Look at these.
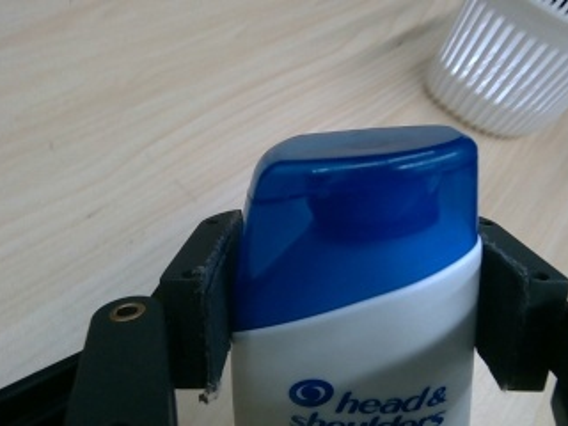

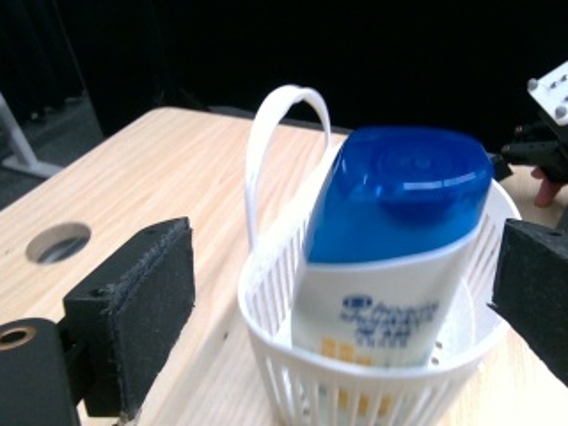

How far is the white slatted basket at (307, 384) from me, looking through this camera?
14.6 centimeters
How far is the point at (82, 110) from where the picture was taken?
216.3 centimeters
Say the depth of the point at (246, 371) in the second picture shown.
23.8 centimeters
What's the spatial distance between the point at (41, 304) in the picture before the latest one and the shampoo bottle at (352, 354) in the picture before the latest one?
16.8 centimeters
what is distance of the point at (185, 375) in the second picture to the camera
23.8 centimeters
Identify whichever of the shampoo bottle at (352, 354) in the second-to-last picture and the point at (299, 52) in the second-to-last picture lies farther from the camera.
the point at (299, 52) in the second-to-last picture
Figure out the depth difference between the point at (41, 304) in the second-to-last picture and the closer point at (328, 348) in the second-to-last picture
11.1 centimeters
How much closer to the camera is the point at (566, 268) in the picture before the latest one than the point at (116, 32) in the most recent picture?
113.2 centimeters
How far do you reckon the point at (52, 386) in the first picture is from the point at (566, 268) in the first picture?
29.7 centimeters
